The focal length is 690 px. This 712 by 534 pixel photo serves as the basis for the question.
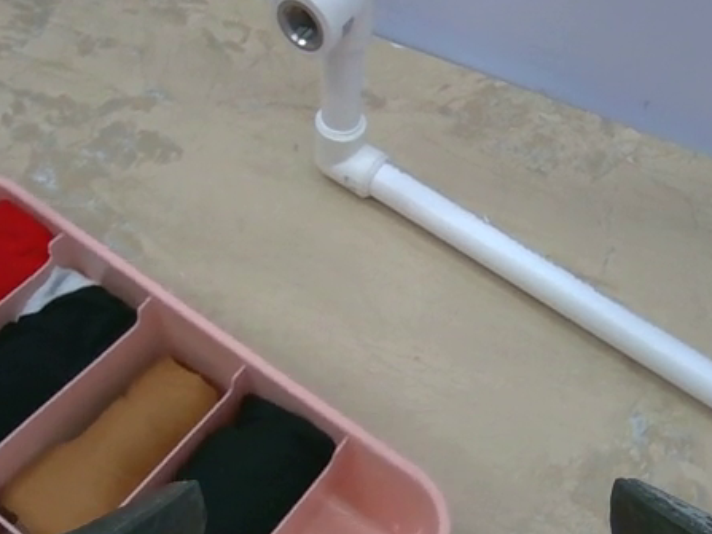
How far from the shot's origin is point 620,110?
555 mm

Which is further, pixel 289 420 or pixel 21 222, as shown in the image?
pixel 21 222

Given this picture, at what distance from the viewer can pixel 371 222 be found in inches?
18.82

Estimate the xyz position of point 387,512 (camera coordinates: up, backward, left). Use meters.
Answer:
(-0.126, -0.347, -0.017)

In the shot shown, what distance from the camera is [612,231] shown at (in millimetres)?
488

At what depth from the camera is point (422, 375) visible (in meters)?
0.416

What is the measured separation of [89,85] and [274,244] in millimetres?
196

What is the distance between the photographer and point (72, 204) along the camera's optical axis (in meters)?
0.472

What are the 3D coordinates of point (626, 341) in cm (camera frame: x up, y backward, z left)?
(-4.6, -41.5, -16.9)

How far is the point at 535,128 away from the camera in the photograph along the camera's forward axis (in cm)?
54.1

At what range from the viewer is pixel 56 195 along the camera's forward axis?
1.555 ft

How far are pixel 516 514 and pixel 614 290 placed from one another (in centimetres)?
17.4

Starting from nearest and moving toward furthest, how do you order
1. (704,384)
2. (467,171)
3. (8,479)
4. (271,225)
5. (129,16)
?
(8,479) → (704,384) → (271,225) → (467,171) → (129,16)

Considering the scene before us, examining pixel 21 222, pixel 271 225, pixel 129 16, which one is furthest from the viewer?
pixel 129 16

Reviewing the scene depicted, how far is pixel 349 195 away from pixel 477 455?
201mm

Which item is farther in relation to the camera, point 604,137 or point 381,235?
point 604,137

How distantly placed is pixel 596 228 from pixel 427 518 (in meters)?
0.267

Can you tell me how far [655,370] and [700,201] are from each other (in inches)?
6.64

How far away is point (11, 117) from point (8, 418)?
0.267 m

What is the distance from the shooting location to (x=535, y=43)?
548 mm

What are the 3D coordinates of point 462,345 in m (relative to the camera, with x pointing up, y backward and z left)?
(-0.049, -0.429, -0.068)

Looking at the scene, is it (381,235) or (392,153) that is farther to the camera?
(392,153)

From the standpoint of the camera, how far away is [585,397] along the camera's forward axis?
41.4 centimetres
